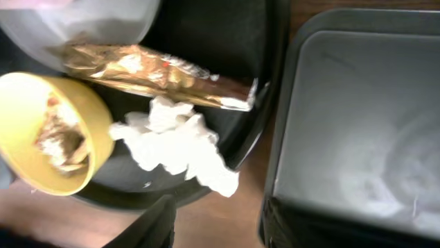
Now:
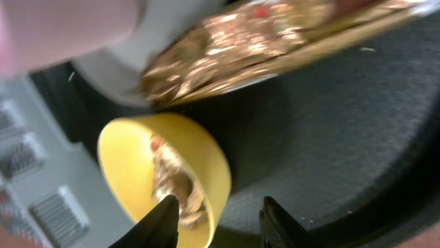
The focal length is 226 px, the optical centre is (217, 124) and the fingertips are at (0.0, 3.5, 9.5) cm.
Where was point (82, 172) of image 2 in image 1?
out of view
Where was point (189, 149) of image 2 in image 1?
[87, 117]
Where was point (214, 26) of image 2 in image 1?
[139, 53]
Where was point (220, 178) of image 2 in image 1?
[104, 143]
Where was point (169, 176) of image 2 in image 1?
[59, 130]
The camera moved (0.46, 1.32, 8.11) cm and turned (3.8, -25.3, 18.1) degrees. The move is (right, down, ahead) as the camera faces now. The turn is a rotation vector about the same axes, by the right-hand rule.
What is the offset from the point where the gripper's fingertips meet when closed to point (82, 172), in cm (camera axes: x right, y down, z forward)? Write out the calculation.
Match in image 1: out of view, so can't triangulate
Depth by eye: about 27.8 cm
Right of the camera: about -16.8 cm
Down from the camera: about 6.0 cm
Offset = (right, down, depth) - fingertips = (-16.8, 6.0, 27.8) - (0.0, 3.5, 9.5) = (-16.8, 2.5, 18.3) cm
Between the fingers? no
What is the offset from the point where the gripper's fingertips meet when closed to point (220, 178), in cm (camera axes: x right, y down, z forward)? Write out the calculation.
Match in image 1: (104, 143)
Lens distortion: small
Corrected for the turn = (104, 143) rotated by (-3.8, 25.3, -18.1) degrees = (222, 172)
Shift in y = 172 - 178 = -6 px, too small to triangulate
Depth by eye: about 15.9 cm
Right of the camera = (x - centre x) * depth / focal length = (220 - 217) * 15.9 / 226 = 0.2 cm
Down from the camera = (y - centre y) * depth / focal length = (178 - 124) * 15.9 / 226 = 3.8 cm
Offset = (right, down, depth) - fingertips = (0.2, 3.8, 15.9) - (0.0, 3.5, 9.5) = (0.2, 0.3, 6.4) cm
Between the fingers? no
